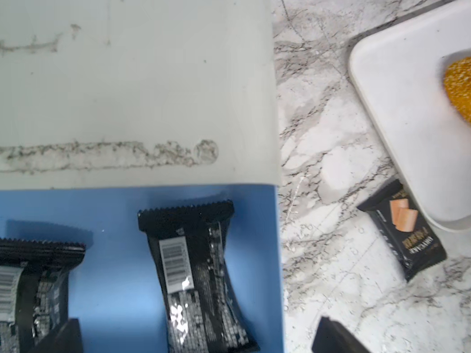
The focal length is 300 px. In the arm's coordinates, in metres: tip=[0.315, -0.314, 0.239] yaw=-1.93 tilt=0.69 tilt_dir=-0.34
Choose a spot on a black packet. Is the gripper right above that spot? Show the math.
Black packet: at (406, 230)
Going straight down, the gripper lands at: (194, 295)
Error right in the picture ≈ 0.210 m
Error up in the picture ≈ 0.034 m
Picture right, in the arm's axes = (cos(yaw), sin(yaw)) = (cos(-1.93), sin(-1.93)) = (-0.352, -0.936)
Picture up, in the arm's axes = (-sin(yaw), cos(yaw)) = (0.936, -0.352)
Move = error right × picture right + error up × picture up = 0.210 × (-0.352, -0.936) + 0.034 × (0.936, -0.352) = (-0.042, -0.209) m
Target = tip + move = (0.315, -0.314) + (-0.042, -0.209) = (0.273, -0.523) m
Length of the move = √((-0.042)² + (-0.209)²) = 0.213 m
Lined up (within 0.02 m)? 0.213 ≥ 0.02, so no
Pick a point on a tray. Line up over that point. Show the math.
Tray: at (468, 181)
Going straight down, the gripper lands at: (194, 295)
Error right in the picture ≈ 0.289 m
Error up in the picture ≈ 0.082 m
Picture right, in the arm's axes = (cos(yaw), sin(yaw)) = (cos(-1.93), sin(-1.93)) = (-0.352, -0.936)
Picture up, in the arm's axes = (-sin(yaw), cos(yaw)) = (0.936, -0.352)
Move = error right × picture right + error up × picture up = 0.289 × (-0.352, -0.936) + 0.082 × (0.936, -0.352) = (-0.025, -0.299) m
Target = tip + move = (0.315, -0.314) + (-0.025, -0.299) = (0.290, -0.613) m
Length of the move = √((-0.025)² + (-0.299)²) = 0.300 m
Lined up already (within 0.02 m)? 0.300 ≥ 0.02, so no
